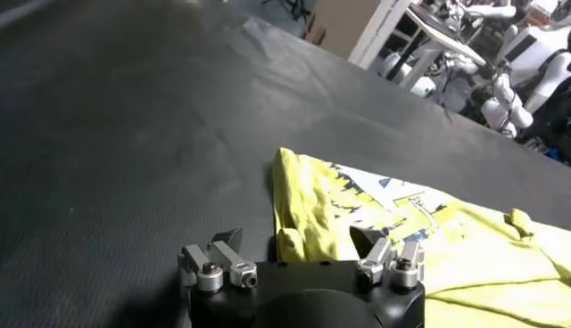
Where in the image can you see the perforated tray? Perforated tray not found.
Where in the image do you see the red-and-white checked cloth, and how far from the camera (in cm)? Not in this picture.
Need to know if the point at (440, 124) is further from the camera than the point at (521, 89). No.
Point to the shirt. (303, 223)
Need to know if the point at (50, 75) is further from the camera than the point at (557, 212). No.
